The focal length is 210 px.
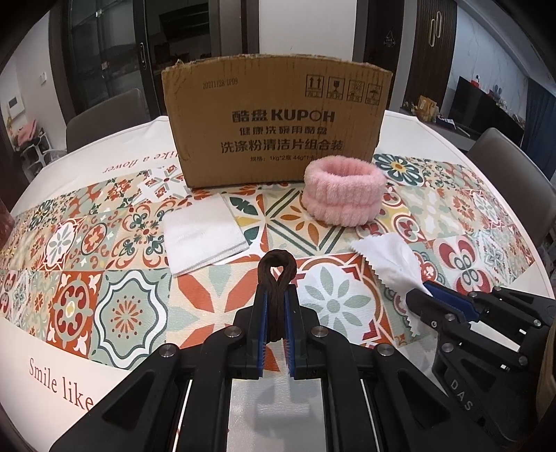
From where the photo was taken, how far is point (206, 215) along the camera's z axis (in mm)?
213

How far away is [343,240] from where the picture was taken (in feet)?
0.655

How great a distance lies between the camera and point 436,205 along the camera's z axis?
0.239 meters

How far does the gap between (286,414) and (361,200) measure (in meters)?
0.188

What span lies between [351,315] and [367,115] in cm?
19.4

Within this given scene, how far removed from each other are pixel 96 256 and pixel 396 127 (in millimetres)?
647

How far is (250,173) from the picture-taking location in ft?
0.771

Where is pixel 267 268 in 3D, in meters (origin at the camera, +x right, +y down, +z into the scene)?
(-0.004, 0.017, 0.112)

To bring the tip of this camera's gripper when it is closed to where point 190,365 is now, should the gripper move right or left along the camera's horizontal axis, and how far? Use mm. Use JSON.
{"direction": "left", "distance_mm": 29}

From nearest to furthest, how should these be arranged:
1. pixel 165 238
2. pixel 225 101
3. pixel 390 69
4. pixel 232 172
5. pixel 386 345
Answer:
pixel 386 345
pixel 225 101
pixel 165 238
pixel 232 172
pixel 390 69

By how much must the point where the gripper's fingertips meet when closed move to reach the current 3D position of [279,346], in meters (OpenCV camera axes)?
(0.003, 0.044, 0.008)

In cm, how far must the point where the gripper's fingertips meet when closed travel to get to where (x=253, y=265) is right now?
5.5

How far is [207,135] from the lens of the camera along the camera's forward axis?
0.626ft

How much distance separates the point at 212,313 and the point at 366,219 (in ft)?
0.540

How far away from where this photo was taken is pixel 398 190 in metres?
0.254

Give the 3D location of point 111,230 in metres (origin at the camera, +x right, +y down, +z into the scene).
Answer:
(-0.203, -0.008, 0.208)

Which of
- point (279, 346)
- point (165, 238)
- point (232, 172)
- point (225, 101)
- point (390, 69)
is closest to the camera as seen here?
point (279, 346)

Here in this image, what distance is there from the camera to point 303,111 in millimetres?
180

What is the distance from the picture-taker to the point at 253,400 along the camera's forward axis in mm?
113

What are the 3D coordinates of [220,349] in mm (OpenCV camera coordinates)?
(-18, 38, 63)

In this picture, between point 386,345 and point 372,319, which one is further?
point 372,319

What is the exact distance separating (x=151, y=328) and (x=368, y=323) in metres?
0.174

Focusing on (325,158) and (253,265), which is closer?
(253,265)

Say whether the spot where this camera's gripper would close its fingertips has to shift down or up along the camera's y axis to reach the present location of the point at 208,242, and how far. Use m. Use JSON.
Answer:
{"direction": "up", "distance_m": 0.030}

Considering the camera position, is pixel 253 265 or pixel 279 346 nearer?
pixel 279 346

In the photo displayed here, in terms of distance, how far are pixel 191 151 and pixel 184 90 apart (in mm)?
68

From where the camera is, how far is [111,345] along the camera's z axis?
126 mm
